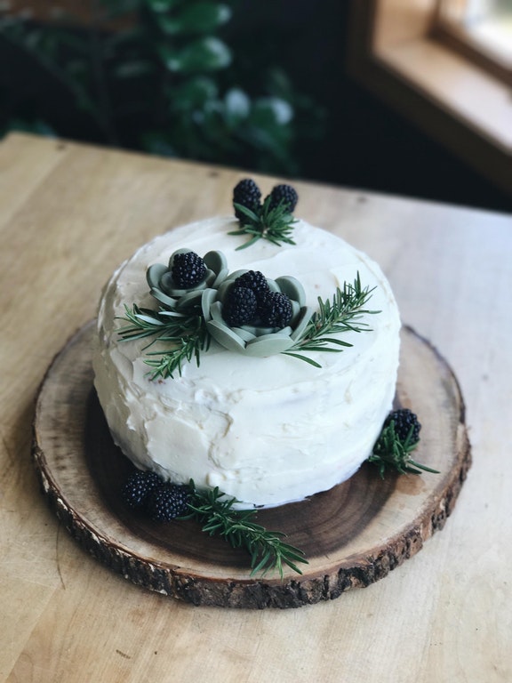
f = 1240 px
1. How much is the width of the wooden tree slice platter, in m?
0.286 meters.
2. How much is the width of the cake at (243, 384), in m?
0.204 meters.
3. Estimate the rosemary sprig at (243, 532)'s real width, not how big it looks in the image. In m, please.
0.029 meters.
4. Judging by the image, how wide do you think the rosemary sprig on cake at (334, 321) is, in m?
0.039 meters.
